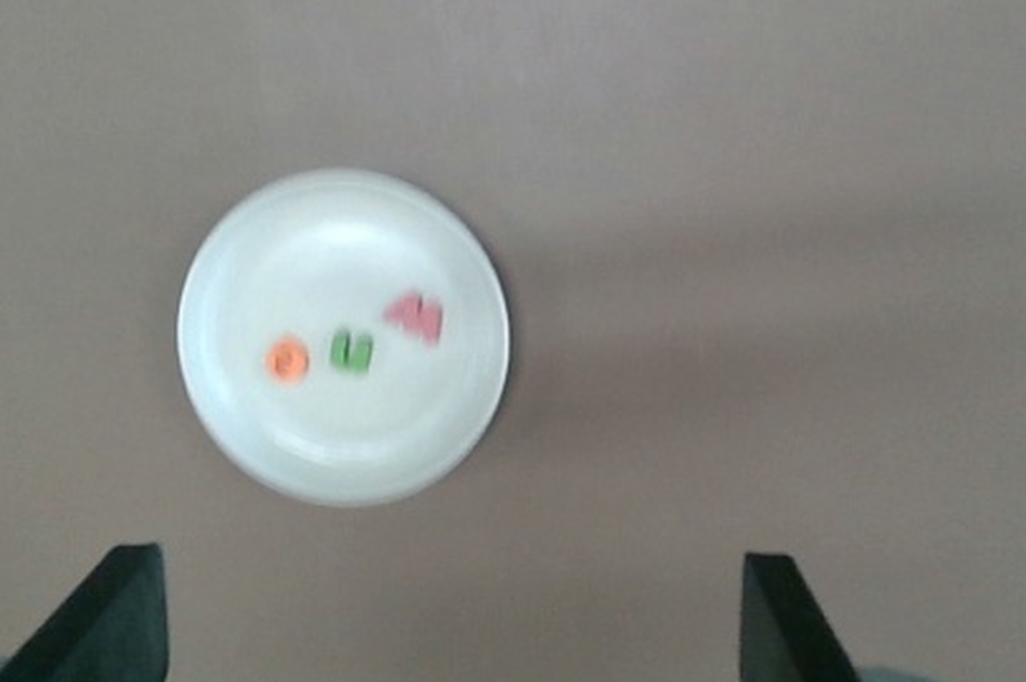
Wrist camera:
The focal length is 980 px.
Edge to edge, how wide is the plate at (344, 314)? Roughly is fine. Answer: ~20 centimetres
